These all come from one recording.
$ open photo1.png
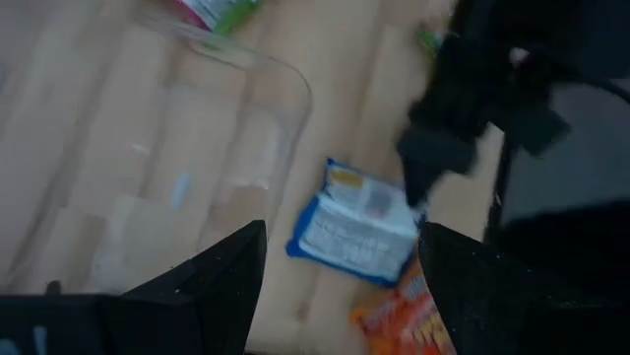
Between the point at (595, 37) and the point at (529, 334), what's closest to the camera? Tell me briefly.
The point at (529, 334).
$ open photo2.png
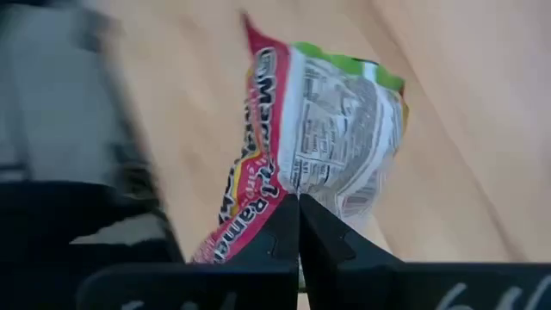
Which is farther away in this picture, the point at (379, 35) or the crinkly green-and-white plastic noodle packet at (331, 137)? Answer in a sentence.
The point at (379, 35) sits farther back.
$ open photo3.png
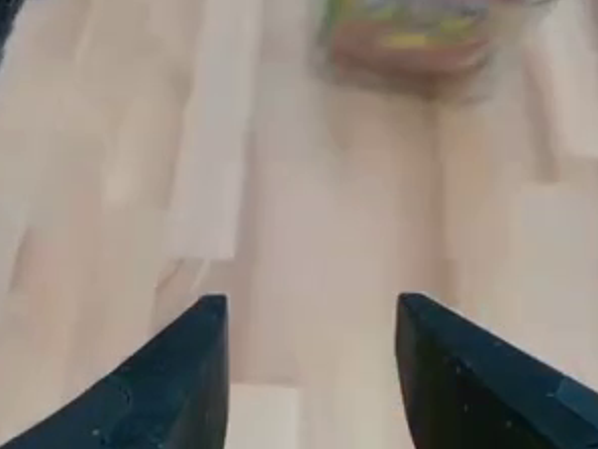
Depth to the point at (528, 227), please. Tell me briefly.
Roughly 45.0 centimetres from the viewpoint.
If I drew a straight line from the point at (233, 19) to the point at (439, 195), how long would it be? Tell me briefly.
Close to 22.1 centimetres.
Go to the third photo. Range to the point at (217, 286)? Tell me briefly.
Estimated at 41.0 centimetres.
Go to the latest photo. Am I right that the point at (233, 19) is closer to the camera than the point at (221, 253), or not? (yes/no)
no
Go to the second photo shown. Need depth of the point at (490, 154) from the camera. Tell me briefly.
Depth: 22.8 centimetres.
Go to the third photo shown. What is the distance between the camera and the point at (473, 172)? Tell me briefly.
Approximately 46.9 centimetres.
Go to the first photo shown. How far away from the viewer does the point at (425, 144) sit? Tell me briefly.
Approximately 22.7 centimetres.
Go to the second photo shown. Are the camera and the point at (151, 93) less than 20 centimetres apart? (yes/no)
no
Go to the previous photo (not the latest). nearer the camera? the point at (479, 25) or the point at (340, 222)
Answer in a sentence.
The point at (340, 222) is closest.
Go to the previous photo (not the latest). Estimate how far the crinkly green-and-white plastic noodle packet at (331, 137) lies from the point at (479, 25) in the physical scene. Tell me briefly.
Around 20.6 centimetres.
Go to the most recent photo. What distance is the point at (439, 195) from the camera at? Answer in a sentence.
I'd estimate 45.8 centimetres.
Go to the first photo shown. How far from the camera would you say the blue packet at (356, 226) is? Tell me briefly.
Maybe 34.6 centimetres.
